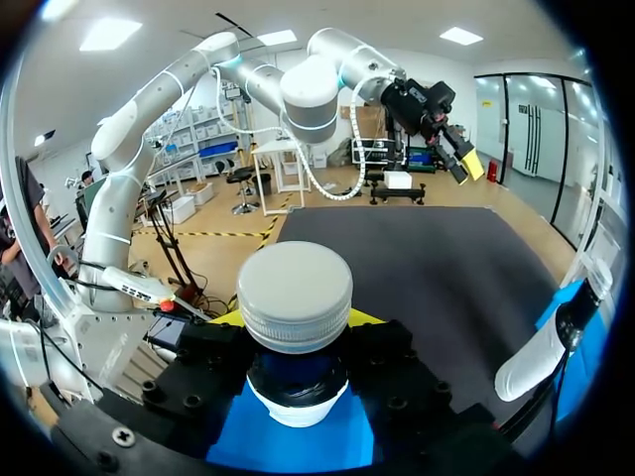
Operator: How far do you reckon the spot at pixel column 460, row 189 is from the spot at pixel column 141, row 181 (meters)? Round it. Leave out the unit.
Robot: 3.5
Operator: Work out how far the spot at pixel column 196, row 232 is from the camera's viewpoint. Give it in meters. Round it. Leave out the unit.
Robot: 2.1
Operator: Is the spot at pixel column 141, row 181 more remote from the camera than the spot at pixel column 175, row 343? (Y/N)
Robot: N
